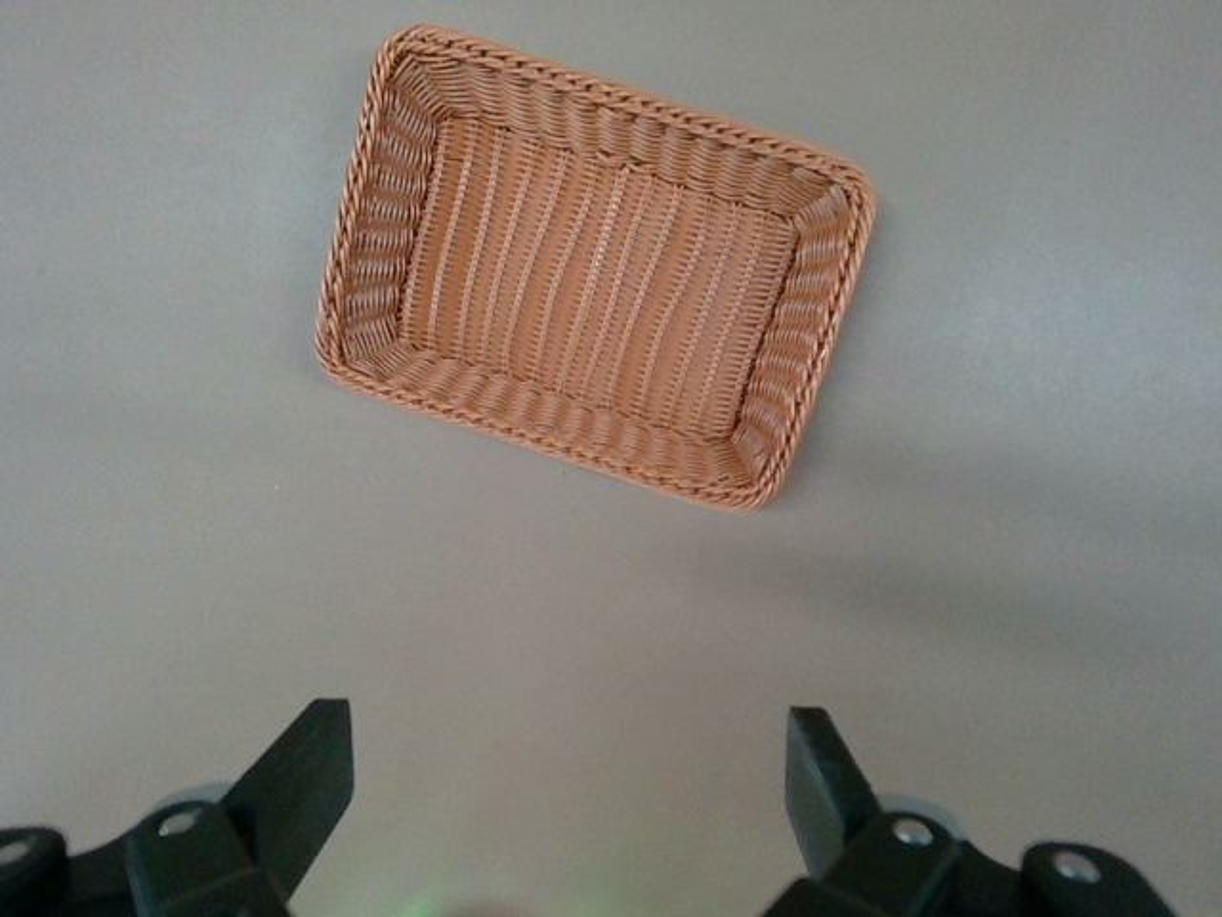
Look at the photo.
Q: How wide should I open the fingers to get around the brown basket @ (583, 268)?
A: 24.4 cm wide.
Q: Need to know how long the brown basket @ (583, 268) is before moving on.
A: It's 34.3 cm long.
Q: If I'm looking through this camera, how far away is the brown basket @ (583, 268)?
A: 55.1 cm, roughly.
